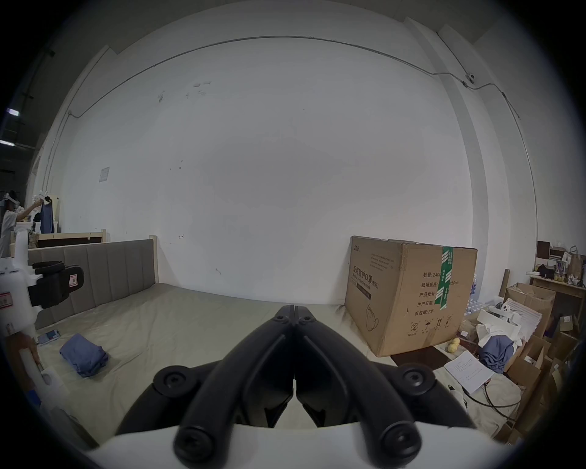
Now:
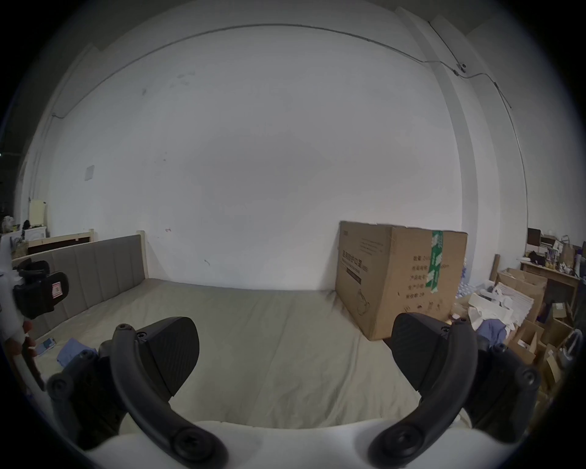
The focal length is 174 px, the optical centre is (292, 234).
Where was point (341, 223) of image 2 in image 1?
[352, 237]
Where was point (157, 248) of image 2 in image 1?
[169, 254]
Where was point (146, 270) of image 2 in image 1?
[157, 275]
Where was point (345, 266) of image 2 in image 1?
[355, 281]
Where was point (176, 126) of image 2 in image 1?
[192, 136]
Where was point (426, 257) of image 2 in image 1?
[436, 274]
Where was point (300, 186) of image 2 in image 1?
[313, 200]
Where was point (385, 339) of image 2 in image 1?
[392, 355]
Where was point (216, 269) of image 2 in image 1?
[226, 279]
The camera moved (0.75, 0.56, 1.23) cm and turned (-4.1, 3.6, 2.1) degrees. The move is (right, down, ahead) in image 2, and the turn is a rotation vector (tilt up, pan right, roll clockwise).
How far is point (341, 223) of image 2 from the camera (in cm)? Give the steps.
In image 1: (352, 237)
Lens distortion: small
Without the rotation = (352, 237) rotated by (4.1, -3.6, -2.1) degrees = (340, 223)
Disparity in x = 340 − 341 = -1 px, too small to triangulate
Depth ≈ 115.6 cm
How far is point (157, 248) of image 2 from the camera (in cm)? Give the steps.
In image 1: (169, 254)
Lens distortion: too large to triangulate
Depth ≈ 109.0 cm
